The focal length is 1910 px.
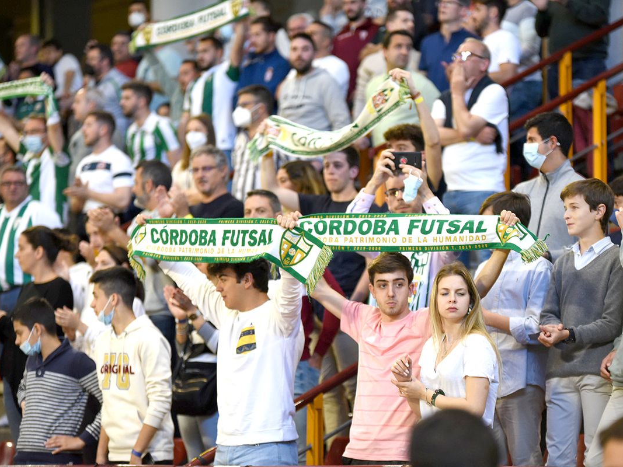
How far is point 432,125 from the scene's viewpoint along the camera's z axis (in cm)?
1188

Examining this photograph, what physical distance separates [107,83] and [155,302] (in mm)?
9238

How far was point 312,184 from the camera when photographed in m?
14.3

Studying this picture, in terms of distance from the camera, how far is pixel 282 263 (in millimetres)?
9697

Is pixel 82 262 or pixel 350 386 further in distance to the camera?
pixel 82 262

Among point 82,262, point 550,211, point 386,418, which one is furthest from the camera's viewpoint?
point 82,262

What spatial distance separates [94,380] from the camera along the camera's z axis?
12026 millimetres

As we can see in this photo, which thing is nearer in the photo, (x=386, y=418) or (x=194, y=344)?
(x=386, y=418)

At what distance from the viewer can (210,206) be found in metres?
13.9

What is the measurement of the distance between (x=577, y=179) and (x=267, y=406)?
2.70 m

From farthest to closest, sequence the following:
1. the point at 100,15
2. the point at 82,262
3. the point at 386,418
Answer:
the point at 100,15 > the point at 82,262 > the point at 386,418

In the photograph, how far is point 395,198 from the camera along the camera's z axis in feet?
35.5

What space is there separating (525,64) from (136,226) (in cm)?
745

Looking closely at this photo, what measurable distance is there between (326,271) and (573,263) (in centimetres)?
170

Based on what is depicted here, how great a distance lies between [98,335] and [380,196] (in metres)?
3.30

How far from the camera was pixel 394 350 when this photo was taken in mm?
9615

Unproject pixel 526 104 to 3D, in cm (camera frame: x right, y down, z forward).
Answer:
(189, -114, 1682)

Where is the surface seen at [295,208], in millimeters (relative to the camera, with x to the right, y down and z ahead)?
(-113, -177, 13665)

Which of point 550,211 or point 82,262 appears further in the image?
point 82,262

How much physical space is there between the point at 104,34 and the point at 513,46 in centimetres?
1898

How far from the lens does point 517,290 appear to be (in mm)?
10254

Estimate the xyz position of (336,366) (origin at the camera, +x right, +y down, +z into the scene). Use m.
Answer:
(0.17, 0.88, 12.72)

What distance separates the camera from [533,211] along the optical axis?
1149cm
